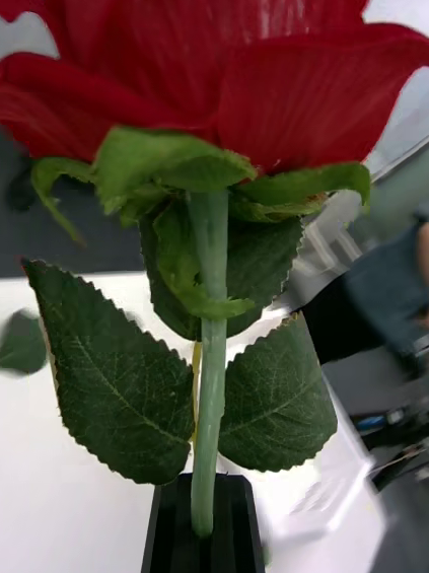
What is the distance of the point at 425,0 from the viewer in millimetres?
2858

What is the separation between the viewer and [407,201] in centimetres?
556.6

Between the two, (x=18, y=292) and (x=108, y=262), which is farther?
(x=108, y=262)

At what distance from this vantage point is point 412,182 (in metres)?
5.51

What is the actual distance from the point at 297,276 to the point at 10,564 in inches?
70.71

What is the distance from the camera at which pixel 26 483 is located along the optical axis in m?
0.45

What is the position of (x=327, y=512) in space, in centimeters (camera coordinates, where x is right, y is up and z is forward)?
(18.4, -37.2, 65.0)

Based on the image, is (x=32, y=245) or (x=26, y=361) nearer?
(x=26, y=361)

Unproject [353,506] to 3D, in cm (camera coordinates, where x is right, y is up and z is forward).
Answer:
(31.2, -49.5, 89.2)

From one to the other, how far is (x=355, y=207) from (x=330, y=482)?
62.81 inches

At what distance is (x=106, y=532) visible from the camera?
48.5cm

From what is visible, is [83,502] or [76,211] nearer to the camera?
[83,502]

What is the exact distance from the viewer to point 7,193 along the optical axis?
1659 mm

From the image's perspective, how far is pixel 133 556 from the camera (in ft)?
1.61

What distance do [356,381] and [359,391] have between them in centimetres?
8.5

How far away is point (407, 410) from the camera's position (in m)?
1.27

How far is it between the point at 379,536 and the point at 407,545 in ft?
6.54

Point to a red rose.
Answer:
[218,74]
